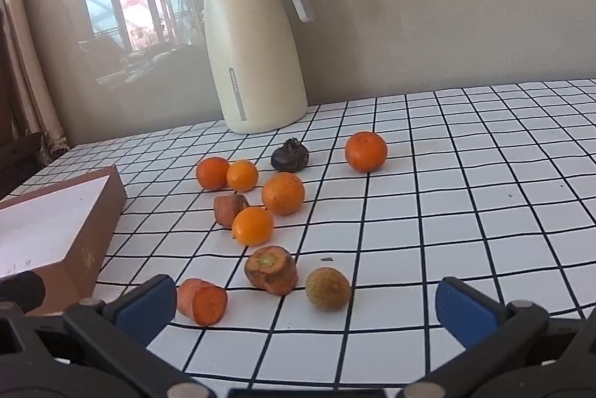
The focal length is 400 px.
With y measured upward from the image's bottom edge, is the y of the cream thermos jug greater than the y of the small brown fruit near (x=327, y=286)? yes
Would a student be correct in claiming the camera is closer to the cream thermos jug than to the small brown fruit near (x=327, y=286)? no
